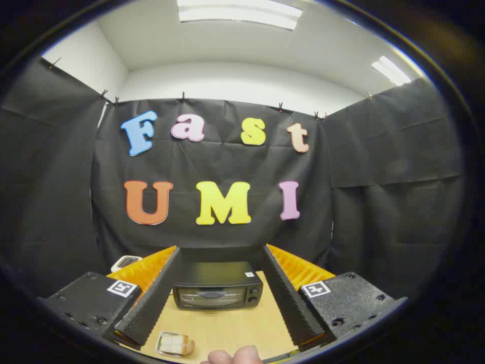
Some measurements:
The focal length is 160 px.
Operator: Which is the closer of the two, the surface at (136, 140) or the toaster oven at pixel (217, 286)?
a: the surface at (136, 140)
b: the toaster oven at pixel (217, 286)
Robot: b
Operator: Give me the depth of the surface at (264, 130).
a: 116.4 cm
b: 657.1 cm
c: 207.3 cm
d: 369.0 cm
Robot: a
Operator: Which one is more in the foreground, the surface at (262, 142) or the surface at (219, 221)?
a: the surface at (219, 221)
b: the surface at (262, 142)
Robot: a
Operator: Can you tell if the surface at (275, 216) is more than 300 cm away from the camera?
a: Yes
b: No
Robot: b
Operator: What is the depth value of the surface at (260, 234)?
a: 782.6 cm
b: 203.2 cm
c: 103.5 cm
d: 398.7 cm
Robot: c
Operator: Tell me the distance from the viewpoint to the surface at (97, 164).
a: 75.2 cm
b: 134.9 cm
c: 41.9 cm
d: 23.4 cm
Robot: a
